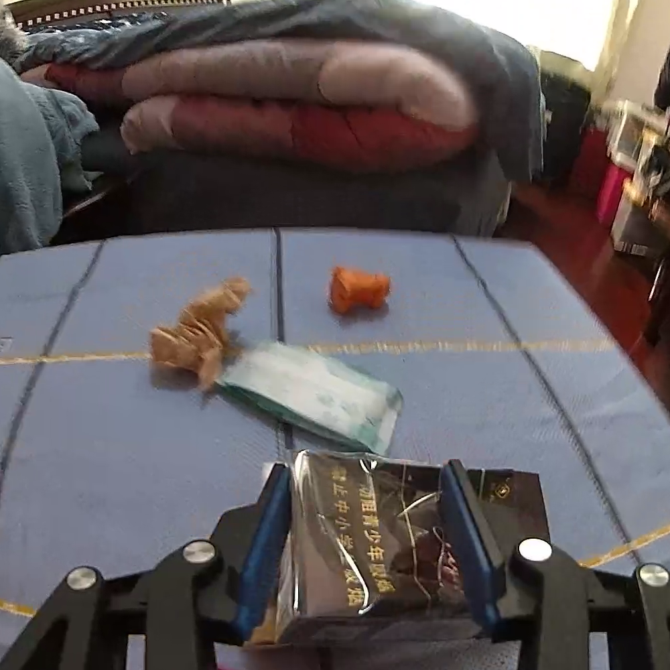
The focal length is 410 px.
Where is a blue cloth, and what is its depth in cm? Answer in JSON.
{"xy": [500, 69], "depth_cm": 34.1}
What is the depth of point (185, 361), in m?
0.21
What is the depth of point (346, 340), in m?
0.26
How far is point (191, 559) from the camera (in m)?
0.07
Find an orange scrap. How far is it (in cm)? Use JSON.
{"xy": [354, 287], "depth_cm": 26.5}
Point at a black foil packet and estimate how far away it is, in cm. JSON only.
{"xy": [369, 565], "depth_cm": 9.8}
